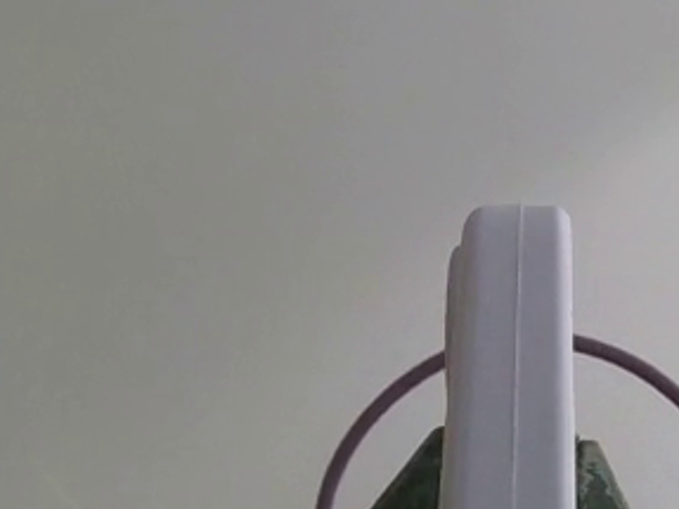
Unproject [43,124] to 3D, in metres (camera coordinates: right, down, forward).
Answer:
(-0.234, -0.106, 0.908)

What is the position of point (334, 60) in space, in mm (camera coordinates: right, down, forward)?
(0, -171, 926)

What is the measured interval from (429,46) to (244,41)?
0.525 ft

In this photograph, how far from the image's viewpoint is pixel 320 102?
917mm

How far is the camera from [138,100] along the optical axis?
35.99 inches

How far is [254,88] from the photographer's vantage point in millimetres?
919

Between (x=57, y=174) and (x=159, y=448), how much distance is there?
23.9cm

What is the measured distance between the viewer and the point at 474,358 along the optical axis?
97mm

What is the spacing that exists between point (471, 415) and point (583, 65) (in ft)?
2.897

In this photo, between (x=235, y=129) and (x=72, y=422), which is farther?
(x=235, y=129)

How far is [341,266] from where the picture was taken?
34.84 inches

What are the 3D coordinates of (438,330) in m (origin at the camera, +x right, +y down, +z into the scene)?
(0.087, 0.065, 0.873)

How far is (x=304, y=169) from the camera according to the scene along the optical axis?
90.3cm

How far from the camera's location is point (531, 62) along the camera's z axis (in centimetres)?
92.8

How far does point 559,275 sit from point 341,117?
819 mm

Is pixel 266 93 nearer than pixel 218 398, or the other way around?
pixel 218 398

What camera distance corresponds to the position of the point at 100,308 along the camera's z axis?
2.868ft

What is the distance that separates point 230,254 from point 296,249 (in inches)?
2.11

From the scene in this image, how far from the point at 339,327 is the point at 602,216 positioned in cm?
25.4

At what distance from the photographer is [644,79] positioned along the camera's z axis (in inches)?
36.49
